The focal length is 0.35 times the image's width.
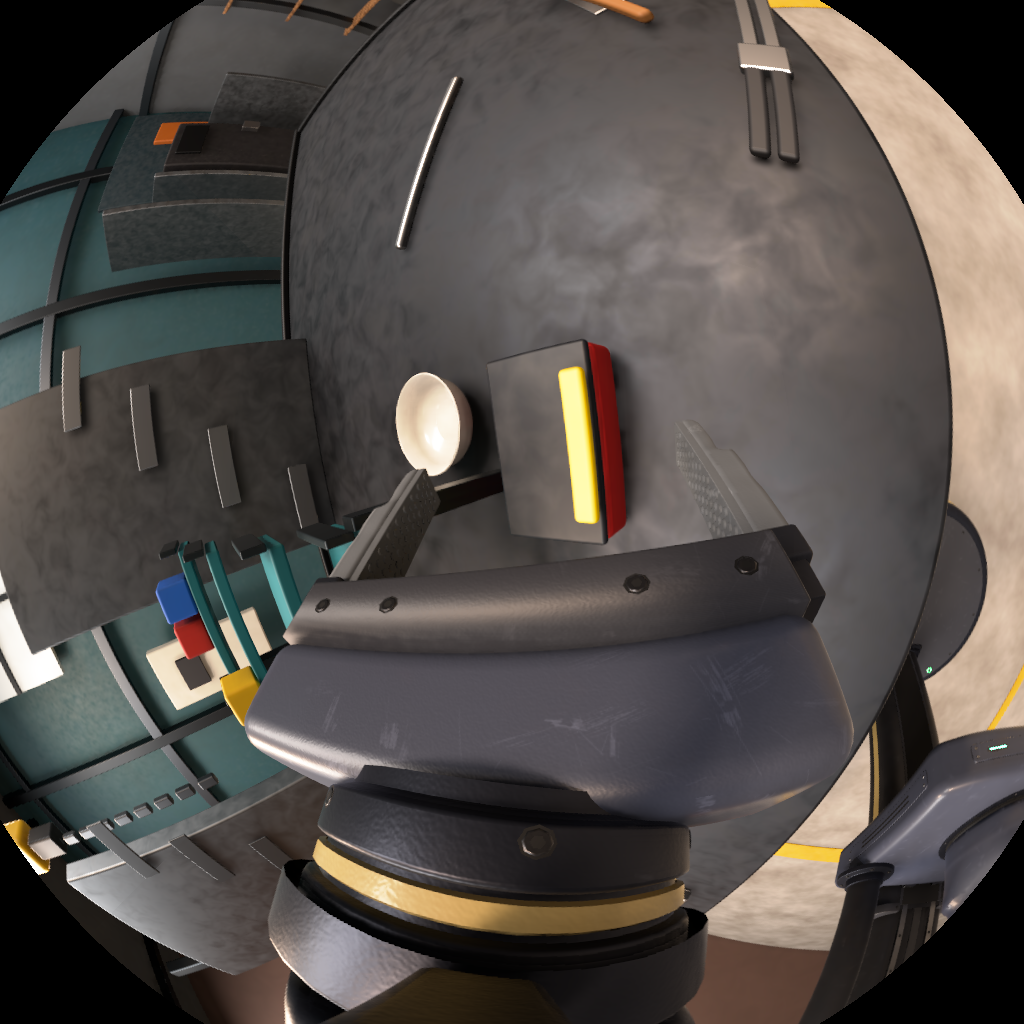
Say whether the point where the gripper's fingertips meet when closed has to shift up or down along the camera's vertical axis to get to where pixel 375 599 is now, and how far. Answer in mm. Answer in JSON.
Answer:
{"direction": "down", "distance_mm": 41}

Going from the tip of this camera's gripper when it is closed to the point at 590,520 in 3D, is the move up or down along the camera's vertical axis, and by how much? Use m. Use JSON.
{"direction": "down", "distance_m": 0.028}

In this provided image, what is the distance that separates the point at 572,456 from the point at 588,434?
23 millimetres

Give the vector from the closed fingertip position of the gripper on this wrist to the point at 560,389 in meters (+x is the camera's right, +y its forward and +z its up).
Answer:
(0.024, 0.125, 0.078)

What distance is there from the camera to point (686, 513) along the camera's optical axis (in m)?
0.31

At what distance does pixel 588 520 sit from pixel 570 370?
0.12m

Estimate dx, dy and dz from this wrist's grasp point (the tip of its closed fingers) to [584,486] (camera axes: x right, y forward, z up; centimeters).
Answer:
(4.3, 13.4, 0.0)

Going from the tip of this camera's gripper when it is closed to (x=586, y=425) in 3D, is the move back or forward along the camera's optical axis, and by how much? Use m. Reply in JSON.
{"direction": "forward", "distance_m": 0.119}

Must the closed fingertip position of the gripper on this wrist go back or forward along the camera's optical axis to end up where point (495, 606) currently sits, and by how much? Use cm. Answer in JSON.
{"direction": "back", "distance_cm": 8.9}

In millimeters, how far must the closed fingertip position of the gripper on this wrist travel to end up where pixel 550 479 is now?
173

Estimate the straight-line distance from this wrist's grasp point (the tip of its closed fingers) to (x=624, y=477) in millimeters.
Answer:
209

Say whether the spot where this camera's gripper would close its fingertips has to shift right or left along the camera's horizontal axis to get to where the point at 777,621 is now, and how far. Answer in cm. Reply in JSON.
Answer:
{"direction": "right", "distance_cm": 2.5}

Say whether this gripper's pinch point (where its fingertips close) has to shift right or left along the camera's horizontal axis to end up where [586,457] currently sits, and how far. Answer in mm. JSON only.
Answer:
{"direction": "right", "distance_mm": 43}

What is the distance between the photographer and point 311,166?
578mm

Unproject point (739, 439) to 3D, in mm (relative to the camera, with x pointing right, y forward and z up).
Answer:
(192, 258, 61)

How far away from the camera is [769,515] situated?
77 mm

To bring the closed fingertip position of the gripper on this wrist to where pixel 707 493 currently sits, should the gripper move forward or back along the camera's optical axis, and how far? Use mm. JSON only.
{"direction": "back", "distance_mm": 51}

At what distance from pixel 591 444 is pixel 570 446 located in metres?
0.02

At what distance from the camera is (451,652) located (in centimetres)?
6.1

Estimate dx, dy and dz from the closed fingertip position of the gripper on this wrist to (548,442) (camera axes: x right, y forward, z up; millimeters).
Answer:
(17, 162, 41)
